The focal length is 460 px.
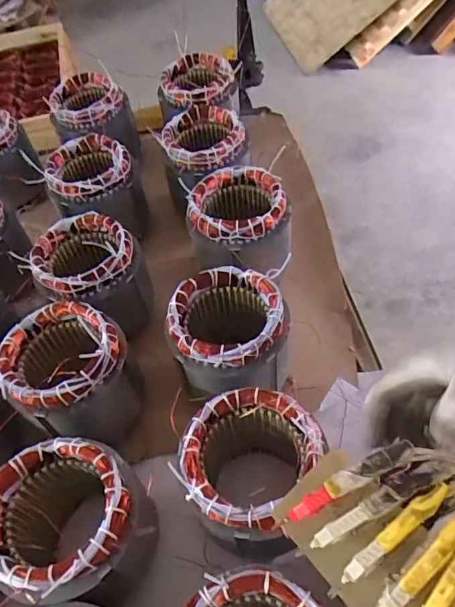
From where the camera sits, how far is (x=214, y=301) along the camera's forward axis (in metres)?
0.632

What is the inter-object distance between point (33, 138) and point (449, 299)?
175.4 centimetres

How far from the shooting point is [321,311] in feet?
2.434

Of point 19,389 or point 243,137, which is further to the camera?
point 243,137

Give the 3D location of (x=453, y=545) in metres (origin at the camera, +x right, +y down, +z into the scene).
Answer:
(0.136, 0.146, 0.269)

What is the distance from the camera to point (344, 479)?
0.307 metres

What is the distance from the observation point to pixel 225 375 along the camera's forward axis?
21.28 inches

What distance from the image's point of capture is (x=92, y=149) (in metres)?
0.839

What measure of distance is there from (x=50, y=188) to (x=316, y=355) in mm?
517

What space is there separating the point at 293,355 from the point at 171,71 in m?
0.690

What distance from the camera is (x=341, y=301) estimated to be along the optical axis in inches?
29.52

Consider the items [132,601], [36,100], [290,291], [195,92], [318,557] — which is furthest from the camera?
[36,100]

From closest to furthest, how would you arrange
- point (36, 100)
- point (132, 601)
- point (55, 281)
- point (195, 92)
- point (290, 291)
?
point (132, 601) → point (55, 281) → point (290, 291) → point (195, 92) → point (36, 100)

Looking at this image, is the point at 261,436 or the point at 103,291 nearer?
the point at 261,436

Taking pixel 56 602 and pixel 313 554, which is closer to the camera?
pixel 313 554

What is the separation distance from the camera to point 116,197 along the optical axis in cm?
79.9

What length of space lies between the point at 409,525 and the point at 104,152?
0.767 m

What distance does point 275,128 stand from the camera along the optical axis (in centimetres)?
117.0

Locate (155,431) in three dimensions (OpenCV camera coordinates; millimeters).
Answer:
(-104, 185, 649)

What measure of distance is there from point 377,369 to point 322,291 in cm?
16.1

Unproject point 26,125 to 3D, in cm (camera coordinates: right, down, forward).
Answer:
(-76.9, -67.6, 179.6)

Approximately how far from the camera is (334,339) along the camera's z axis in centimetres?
70.8

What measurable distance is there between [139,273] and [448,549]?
1.917 ft
